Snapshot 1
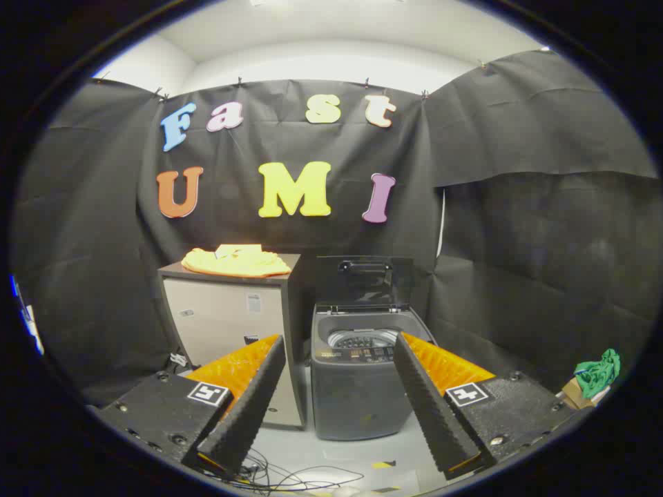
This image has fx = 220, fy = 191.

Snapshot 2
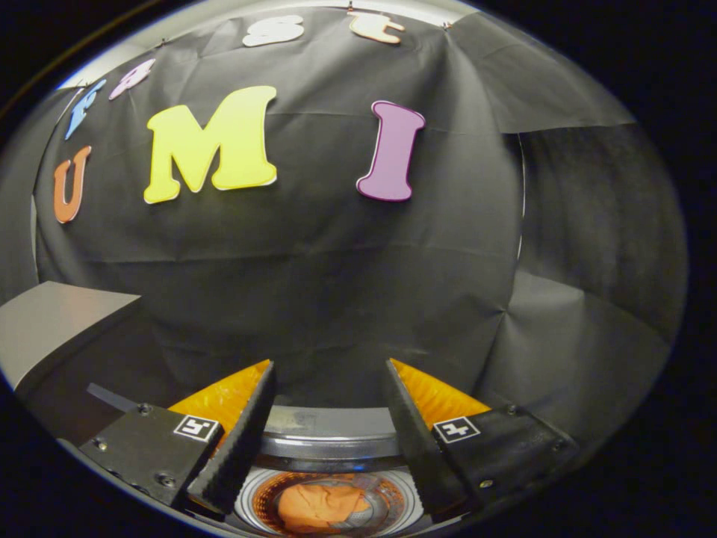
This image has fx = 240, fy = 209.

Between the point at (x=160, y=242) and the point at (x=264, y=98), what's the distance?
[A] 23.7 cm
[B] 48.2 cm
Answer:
B
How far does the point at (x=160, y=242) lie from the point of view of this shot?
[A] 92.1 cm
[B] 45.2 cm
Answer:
B
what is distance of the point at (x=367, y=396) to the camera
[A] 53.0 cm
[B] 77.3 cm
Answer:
B
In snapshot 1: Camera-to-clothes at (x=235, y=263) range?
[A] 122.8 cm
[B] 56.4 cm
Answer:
B
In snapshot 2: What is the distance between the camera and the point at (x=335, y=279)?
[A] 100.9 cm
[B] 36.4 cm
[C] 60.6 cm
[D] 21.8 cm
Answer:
C
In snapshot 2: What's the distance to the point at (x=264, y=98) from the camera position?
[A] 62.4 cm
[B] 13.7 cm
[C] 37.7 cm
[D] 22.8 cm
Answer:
C
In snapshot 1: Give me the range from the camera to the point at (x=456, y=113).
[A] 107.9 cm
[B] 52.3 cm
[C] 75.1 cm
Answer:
C
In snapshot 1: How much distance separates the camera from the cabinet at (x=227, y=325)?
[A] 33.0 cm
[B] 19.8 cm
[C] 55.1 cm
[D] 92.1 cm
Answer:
C
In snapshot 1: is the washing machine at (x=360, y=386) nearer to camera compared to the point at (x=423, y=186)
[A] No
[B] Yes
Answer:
B
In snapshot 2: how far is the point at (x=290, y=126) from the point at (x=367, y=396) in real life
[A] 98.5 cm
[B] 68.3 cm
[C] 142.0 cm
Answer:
A
